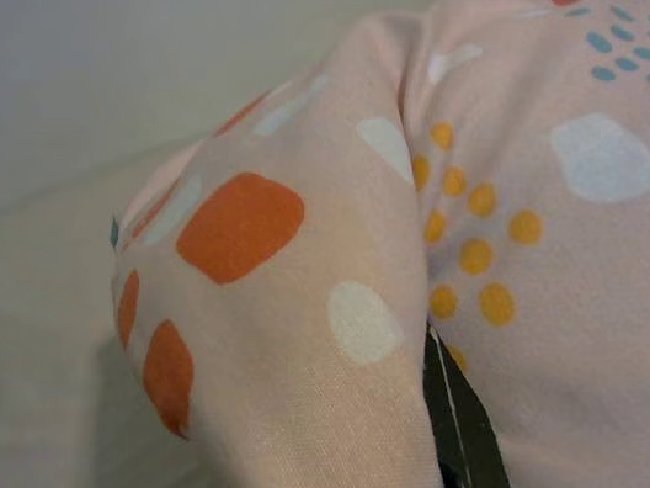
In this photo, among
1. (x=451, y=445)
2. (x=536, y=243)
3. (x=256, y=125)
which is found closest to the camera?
(x=451, y=445)

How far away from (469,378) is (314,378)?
0.035 m

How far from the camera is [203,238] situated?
0.097 meters

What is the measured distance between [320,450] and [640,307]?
57 mm

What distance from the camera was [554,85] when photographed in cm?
11.2

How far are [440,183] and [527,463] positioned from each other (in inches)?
2.28

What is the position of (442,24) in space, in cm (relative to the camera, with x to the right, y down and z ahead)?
(3.1, -5.8, 13.2)

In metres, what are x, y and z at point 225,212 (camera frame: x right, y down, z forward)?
(-0.019, -0.006, 0.098)

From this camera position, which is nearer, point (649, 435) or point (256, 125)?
point (649, 435)

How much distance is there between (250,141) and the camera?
11.7 centimetres

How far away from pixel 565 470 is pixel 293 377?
0.150 feet

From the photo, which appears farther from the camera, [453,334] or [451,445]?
[453,334]

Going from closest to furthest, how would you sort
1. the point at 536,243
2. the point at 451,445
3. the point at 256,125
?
1. the point at 451,445
2. the point at 536,243
3. the point at 256,125

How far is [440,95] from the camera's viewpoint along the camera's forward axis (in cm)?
12.0

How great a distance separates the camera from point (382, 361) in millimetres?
72

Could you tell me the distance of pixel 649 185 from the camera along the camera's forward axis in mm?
89

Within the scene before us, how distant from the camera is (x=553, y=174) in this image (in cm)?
9.7

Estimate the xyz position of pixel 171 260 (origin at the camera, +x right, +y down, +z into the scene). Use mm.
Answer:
(-31, 3, 101)

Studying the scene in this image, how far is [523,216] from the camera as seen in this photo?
0.314 feet

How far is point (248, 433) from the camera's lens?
0.073 m

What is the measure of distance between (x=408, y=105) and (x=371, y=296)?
0.194 ft
